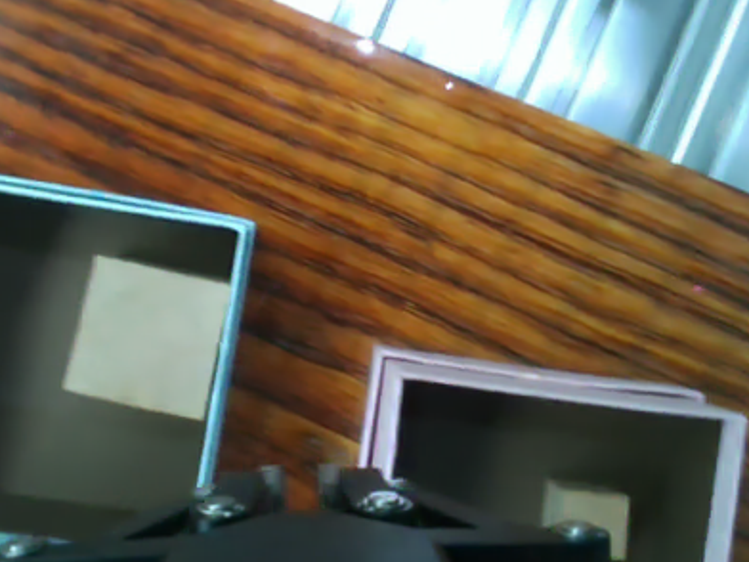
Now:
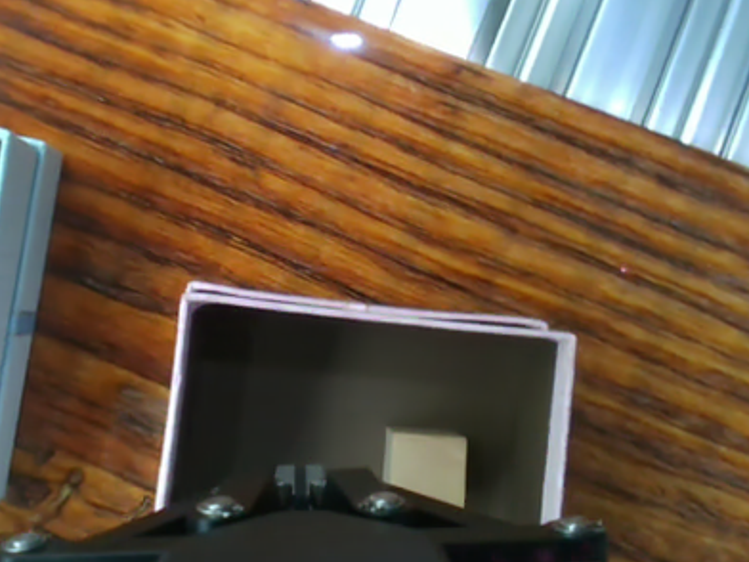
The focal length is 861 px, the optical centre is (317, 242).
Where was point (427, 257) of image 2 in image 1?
[583, 324]
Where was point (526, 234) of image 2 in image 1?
[675, 304]
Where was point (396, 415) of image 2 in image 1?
[556, 468]
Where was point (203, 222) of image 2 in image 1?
[379, 288]
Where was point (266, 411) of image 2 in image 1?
[437, 462]
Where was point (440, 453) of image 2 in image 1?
[605, 509]
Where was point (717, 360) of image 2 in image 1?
out of view
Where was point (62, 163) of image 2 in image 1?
[256, 233]
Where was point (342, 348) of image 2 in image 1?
[507, 407]
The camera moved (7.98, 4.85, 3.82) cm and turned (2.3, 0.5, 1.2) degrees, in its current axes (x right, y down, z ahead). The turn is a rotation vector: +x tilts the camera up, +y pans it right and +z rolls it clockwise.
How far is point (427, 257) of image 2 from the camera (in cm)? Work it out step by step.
Match in image 1: (583, 324)
Lens distortion: small
With the camera's turn undone = (583, 324) rotated by (-2.3, -0.5, -1.2) degrees = (578, 353)
Shift in x = 578 − 427 = 151 px
Pixels from centre = 578 − 317 = 261 px
Depth = (focal length × move right − pixels from centre × move ahead) ÷ shift = (861 × 7.98 − 261 × 3.82) ÷ 151 = (6870.78 − 997.02) ÷ 151 = 5873.76 ÷ 151 = 38.9 cm
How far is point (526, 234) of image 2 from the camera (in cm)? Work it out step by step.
Match in image 1: (675, 304)
Lens distortion: small
With the camera's turn undone = (675, 304) rotated by (-2.3, -0.5, -1.2) degrees = (669, 331)
Shift in x = 669 − 526 = 143 px
Pixels from centre = 669 − 317 = 352 px
Depth = (focal length × move right − pixels from centre × move ahead) ÷ shift = (861 × 7.98 − 352 × 3.82) ÷ 143 = (6870.78 − 1344.64) ÷ 143 = 5526.14 ÷ 143 = 38.6 cm
